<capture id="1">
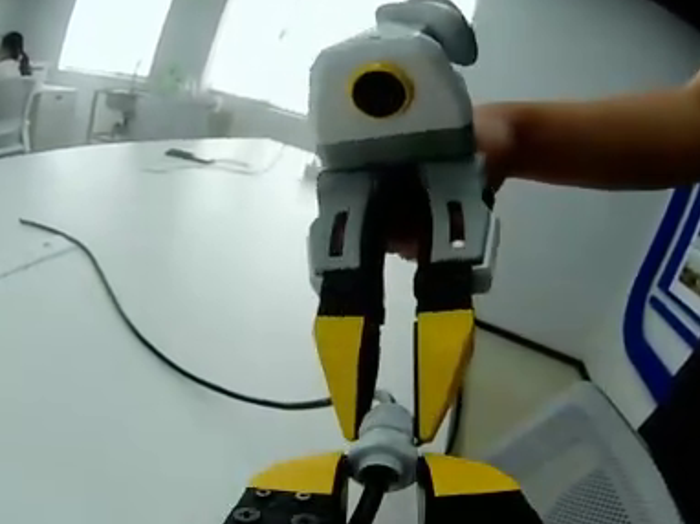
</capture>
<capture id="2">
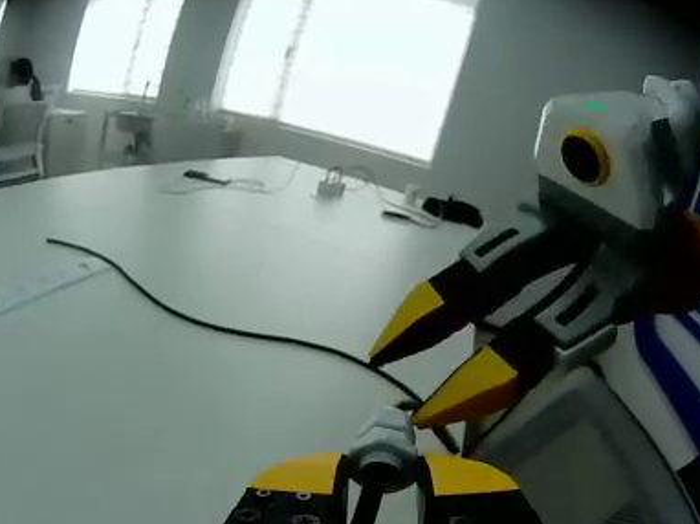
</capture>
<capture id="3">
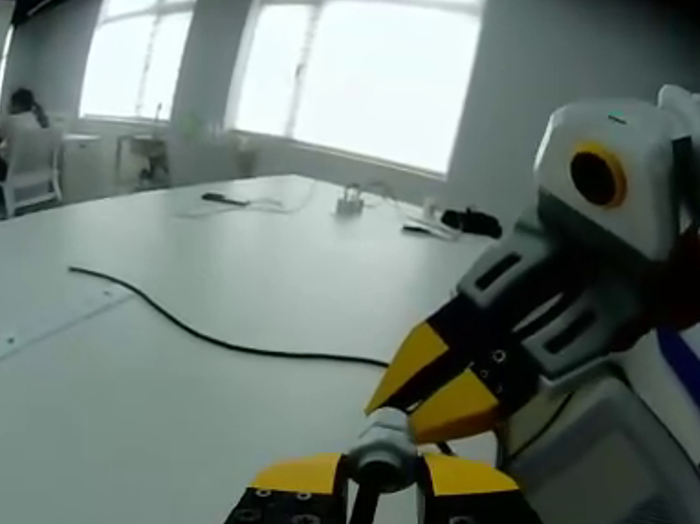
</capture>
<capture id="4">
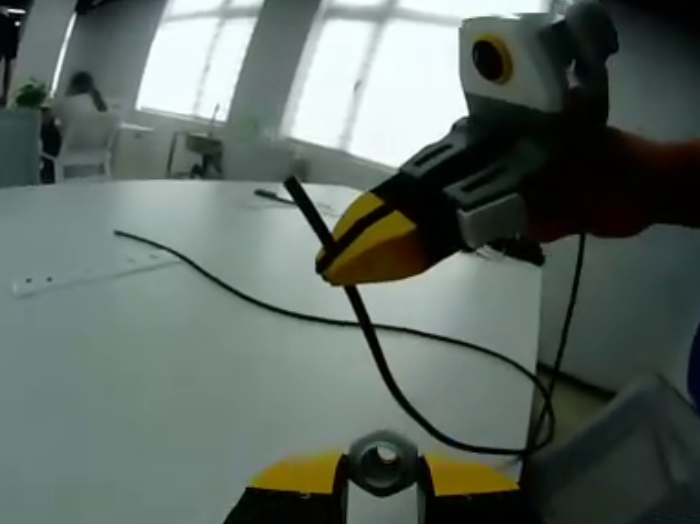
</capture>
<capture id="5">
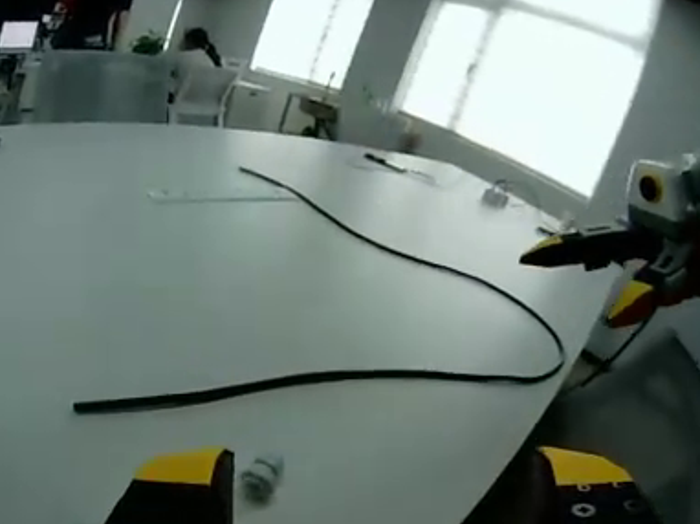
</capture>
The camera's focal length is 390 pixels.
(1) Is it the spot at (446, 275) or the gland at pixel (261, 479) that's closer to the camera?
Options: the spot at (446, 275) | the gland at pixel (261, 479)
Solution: the gland at pixel (261, 479)
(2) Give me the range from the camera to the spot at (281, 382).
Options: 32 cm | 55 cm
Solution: 32 cm
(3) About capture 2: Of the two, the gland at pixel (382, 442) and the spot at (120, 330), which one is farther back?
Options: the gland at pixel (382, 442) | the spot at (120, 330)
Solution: the spot at (120, 330)
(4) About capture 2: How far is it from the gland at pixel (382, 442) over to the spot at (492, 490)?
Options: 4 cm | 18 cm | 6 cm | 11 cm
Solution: 4 cm
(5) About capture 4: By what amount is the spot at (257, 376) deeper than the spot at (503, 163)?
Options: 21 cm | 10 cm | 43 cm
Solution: 21 cm
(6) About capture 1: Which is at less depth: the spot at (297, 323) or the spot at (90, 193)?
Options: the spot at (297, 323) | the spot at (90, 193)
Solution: the spot at (297, 323)
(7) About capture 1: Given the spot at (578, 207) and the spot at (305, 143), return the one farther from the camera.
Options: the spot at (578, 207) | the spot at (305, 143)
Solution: the spot at (305, 143)
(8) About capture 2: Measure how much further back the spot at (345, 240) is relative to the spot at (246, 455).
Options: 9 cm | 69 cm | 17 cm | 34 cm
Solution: 69 cm
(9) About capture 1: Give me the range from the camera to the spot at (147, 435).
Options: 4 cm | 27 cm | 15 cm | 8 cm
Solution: 27 cm
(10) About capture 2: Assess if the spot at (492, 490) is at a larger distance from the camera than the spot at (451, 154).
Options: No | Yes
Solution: No
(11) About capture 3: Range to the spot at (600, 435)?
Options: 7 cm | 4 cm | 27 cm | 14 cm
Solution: 27 cm
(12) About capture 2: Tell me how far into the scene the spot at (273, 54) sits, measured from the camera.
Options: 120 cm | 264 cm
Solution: 264 cm
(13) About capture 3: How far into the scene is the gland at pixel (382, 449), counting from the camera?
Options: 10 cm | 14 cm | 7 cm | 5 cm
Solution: 10 cm
